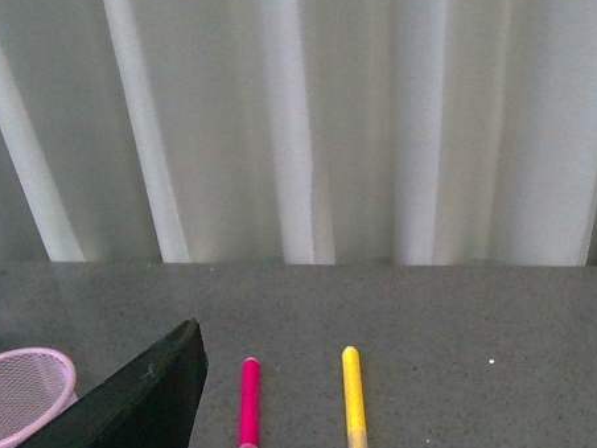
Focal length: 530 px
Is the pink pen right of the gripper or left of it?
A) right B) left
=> B) left
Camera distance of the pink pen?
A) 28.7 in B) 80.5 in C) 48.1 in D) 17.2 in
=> D) 17.2 in
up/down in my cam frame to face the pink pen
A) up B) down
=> B) down
